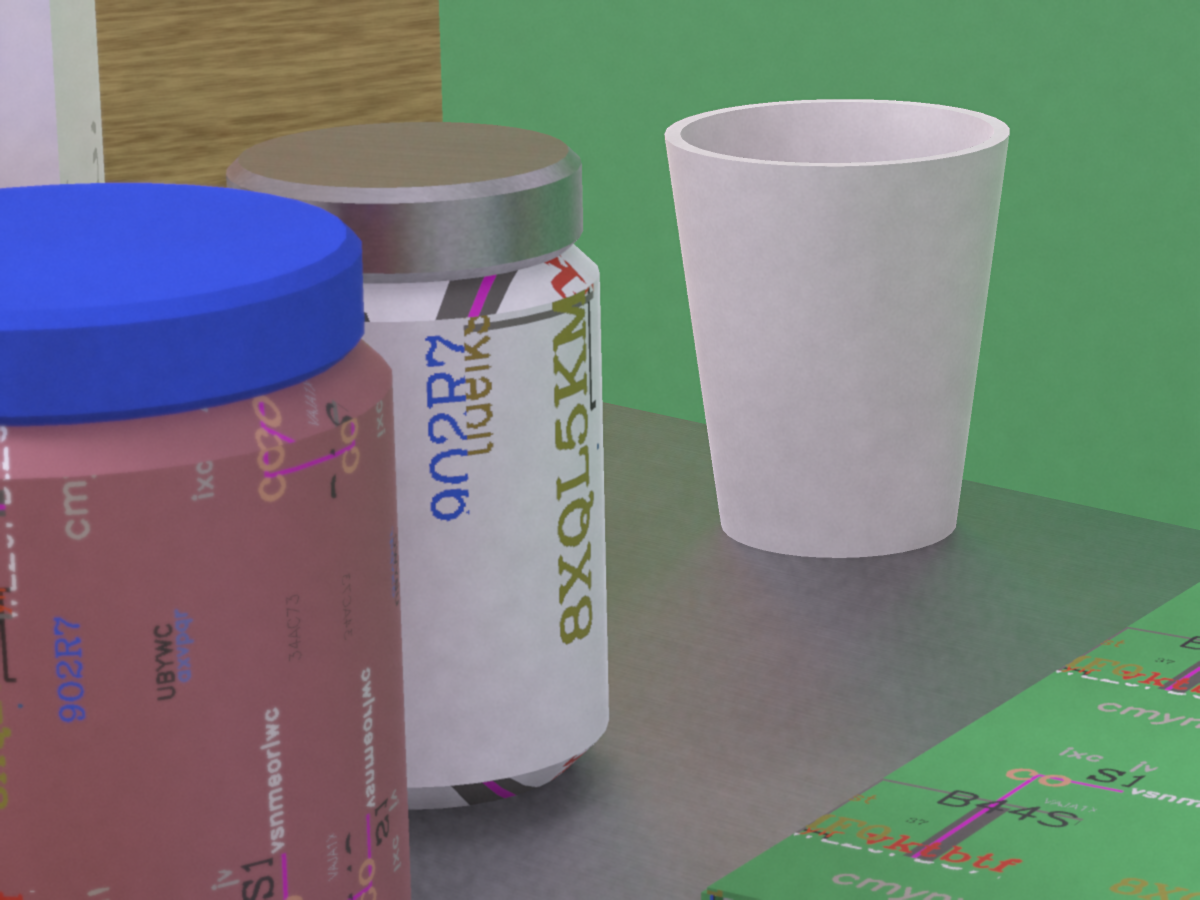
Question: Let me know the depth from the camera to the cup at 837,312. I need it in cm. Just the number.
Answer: 73.8

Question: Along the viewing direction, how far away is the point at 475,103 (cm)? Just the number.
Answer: 136.7

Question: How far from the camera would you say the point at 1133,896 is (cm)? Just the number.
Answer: 55.1

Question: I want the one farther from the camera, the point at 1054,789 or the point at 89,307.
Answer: point at 1054,789

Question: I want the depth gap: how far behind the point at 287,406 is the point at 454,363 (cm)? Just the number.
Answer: 10.4

